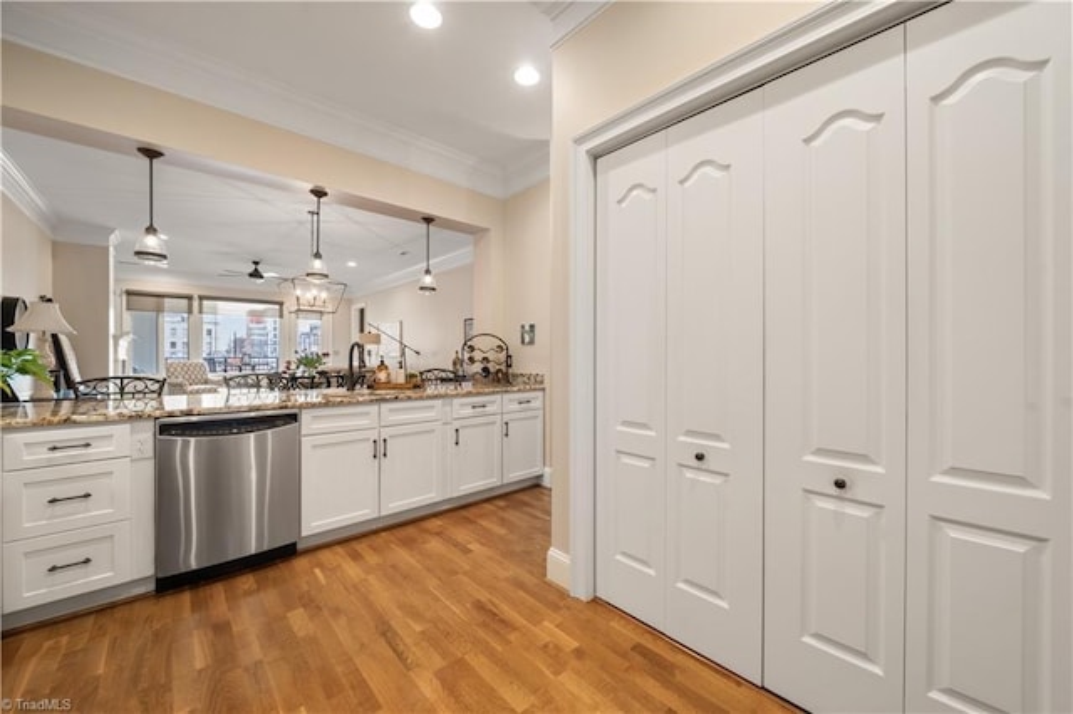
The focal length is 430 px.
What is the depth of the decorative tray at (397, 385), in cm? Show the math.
Opposite edges: (373, 385), (421, 385)
Physical span ≈ 38.1 cm
Span in pixels = 421 - 373 = 48 px
Distance from the camera = focal length × physical span / span in pixels = 430 × 38.1 / 48 = 341.3 cm
